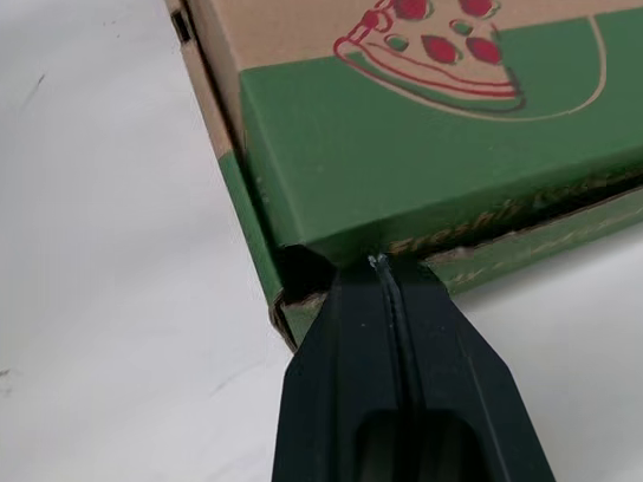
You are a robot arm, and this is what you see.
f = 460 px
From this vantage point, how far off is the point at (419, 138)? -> 9.5 cm.
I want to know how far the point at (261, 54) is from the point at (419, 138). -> 3.9 cm.
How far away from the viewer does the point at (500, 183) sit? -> 9.1 cm.
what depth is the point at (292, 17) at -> 10.9 cm.
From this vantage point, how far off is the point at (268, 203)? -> 9.6 cm.
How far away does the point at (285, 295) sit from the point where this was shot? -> 9.7 cm.
